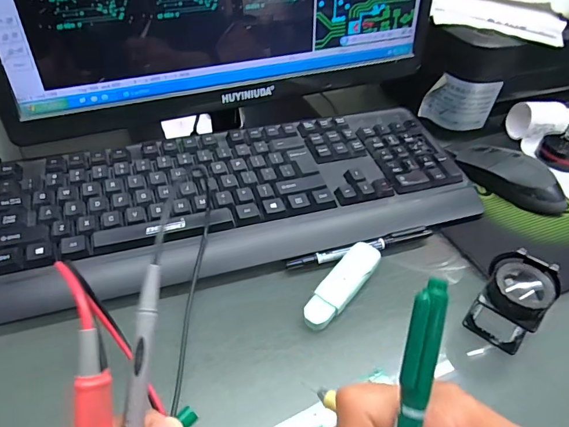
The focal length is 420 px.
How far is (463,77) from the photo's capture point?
1.598 feet

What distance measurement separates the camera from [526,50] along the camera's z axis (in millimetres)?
479

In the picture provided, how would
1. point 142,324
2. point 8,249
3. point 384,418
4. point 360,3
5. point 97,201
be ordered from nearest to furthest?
point 384,418 < point 142,324 < point 8,249 < point 97,201 < point 360,3

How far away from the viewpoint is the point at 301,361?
30.3 cm

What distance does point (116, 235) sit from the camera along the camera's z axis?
333mm

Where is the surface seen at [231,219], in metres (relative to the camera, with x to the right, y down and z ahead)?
(-0.046, 0.005, 0.359)

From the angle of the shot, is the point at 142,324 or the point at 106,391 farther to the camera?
the point at 142,324

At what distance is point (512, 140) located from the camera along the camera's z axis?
539 millimetres

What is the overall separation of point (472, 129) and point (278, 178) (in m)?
0.275

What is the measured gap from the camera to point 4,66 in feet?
1.078

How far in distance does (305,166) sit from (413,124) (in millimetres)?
148

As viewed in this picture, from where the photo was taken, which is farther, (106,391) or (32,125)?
(32,125)

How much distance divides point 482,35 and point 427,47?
0.057 meters

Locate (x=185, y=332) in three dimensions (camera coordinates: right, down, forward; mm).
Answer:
(-73, 88, 308)

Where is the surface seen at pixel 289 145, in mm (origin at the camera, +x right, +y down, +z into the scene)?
(5, -70, 431)

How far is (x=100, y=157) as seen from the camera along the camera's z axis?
390mm

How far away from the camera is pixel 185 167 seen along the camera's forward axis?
0.391m

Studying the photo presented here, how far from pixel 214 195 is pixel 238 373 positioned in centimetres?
15.3

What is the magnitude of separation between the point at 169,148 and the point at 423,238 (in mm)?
257

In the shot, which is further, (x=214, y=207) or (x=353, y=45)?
(x=353, y=45)

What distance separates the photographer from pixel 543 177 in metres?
0.445

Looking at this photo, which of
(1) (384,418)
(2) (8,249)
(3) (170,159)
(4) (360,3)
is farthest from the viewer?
(4) (360,3)

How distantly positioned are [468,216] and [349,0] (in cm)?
24.6
